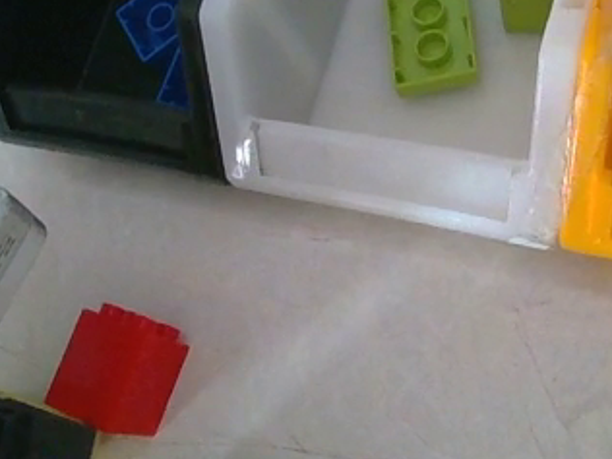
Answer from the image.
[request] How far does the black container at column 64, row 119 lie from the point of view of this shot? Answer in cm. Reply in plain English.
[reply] The black container at column 64, row 119 appears at a camera distance of 31.6 cm.
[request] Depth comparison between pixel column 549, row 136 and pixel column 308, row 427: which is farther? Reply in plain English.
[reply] Comparing how far pixel column 549, row 136 and pixel column 308, row 427 are from the camera, the farther is pixel column 308, row 427.
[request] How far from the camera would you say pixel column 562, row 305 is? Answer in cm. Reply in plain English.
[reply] From the lens, pixel column 562, row 305 is about 25.8 cm away.
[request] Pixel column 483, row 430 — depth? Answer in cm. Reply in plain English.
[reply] From the viewpoint of this photo, pixel column 483, row 430 is 25.6 cm away.
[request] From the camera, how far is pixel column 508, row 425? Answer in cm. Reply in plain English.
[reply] The camera is separated from pixel column 508, row 425 by 25.3 cm.
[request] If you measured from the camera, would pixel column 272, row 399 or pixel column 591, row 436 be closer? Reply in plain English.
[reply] In this photo, of pixel column 272, row 399 and pixel column 591, row 436, the one closer to the camera is pixel column 591, row 436.
